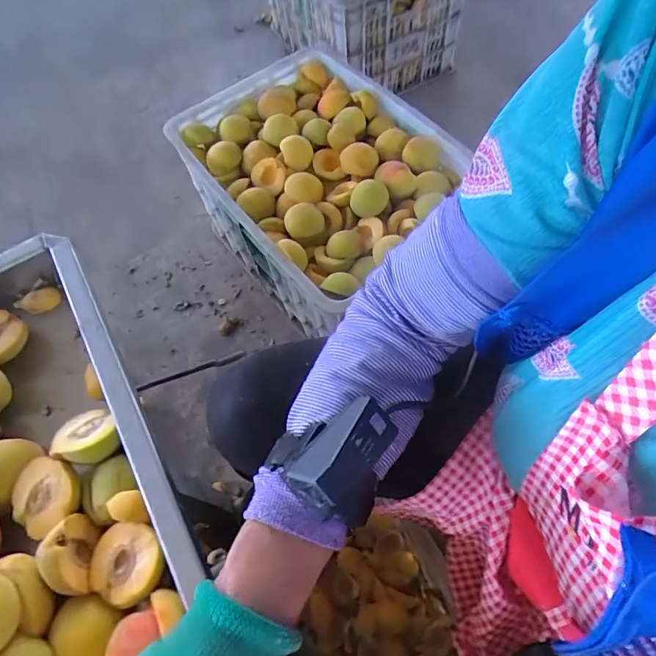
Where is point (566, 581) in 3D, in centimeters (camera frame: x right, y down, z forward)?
(14.4, 15.4, 28.1)

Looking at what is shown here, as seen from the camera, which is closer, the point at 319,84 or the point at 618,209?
the point at 618,209

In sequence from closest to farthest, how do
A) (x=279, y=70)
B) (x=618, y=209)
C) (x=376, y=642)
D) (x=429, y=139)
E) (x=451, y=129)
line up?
(x=618, y=209)
(x=376, y=642)
(x=429, y=139)
(x=279, y=70)
(x=451, y=129)

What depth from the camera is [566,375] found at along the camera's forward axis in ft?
0.845

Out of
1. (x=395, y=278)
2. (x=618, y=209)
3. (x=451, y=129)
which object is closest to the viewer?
(x=618, y=209)

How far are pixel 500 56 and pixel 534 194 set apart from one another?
4.574 feet

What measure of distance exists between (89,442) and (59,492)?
0.144ft

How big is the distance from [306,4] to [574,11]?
83.1 centimetres

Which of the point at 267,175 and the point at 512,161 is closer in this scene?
the point at 512,161

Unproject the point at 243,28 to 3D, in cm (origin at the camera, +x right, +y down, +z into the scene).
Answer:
(-28.5, -100.7, 155.7)

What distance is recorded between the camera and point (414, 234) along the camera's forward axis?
32.8cm

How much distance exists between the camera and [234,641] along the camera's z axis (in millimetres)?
220

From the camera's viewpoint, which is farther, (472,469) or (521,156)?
(472,469)

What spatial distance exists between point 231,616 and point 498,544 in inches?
9.30

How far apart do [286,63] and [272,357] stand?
79.3 cm

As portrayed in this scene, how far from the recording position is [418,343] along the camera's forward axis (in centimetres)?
31.3

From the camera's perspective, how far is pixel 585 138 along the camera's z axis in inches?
8.27

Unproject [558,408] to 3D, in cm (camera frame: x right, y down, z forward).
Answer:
(13.5, 4.7, 27.1)

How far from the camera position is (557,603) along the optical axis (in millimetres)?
344

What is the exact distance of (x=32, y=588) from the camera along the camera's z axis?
34.8 cm

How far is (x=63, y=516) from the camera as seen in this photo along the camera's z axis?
37.7 centimetres

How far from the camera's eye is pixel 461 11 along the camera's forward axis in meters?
1.235

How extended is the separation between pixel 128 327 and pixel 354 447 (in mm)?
865
